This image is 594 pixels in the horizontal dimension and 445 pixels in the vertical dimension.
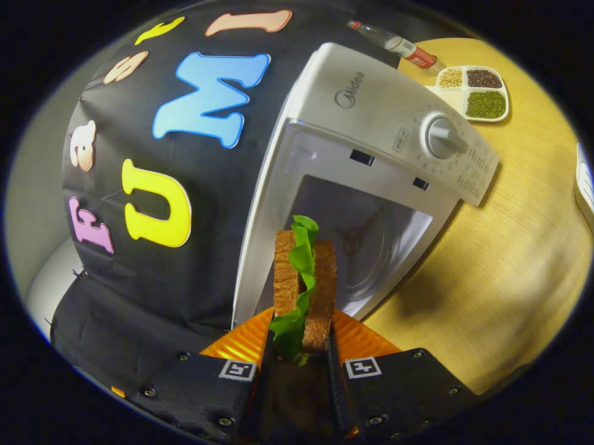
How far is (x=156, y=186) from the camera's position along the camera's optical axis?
51.1cm

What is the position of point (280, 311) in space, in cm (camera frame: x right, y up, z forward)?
(-1.0, -6.0, 10.7)

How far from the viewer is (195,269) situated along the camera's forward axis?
66.1cm

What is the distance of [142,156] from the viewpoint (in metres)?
0.457

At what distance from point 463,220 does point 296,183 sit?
23.8cm

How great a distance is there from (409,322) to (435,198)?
0.226 metres

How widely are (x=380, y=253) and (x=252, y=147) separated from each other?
0.444 m

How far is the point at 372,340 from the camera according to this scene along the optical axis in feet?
0.275

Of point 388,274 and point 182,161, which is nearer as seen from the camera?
point 388,274

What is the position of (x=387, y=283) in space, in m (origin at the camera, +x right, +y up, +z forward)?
(0.140, -0.107, 0.271)

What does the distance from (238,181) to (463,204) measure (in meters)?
0.545

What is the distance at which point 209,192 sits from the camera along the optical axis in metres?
0.558

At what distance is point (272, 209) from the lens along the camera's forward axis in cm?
16.3

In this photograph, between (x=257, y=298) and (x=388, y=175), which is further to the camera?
(x=257, y=298)

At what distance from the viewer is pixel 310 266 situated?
0.373 ft

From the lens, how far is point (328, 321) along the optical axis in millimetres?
103

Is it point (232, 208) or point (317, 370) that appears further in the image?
point (232, 208)
